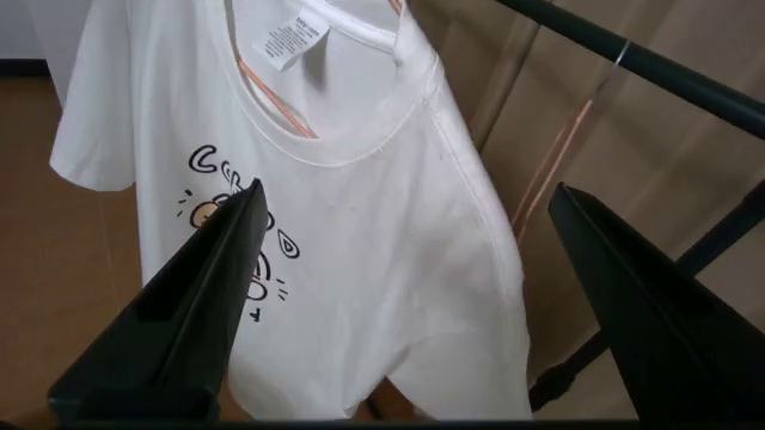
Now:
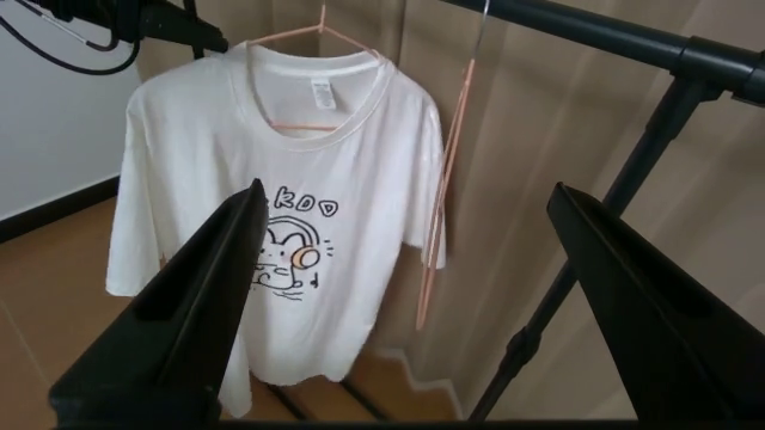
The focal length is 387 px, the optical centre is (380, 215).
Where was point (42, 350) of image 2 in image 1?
[118, 259]
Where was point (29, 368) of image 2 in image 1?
[105, 270]
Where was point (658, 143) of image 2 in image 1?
[753, 213]
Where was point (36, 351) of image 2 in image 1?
[114, 259]
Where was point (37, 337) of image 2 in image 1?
[118, 247]
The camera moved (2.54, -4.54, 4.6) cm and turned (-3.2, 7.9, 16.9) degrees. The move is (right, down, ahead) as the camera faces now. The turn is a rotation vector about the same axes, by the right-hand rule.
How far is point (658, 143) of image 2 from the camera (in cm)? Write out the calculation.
Same point in image 1: (753, 213)
Lens distortion: too large to triangulate
Depth ~ 29.8 cm
